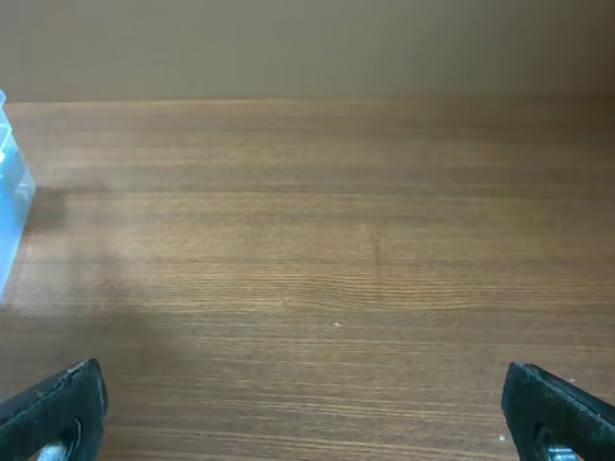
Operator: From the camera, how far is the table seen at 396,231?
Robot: Maybe 14.6 inches.
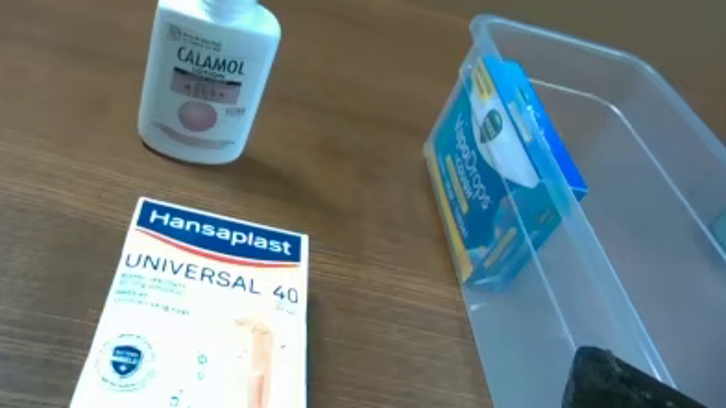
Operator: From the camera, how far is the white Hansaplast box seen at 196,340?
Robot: Maybe 8.7 inches.
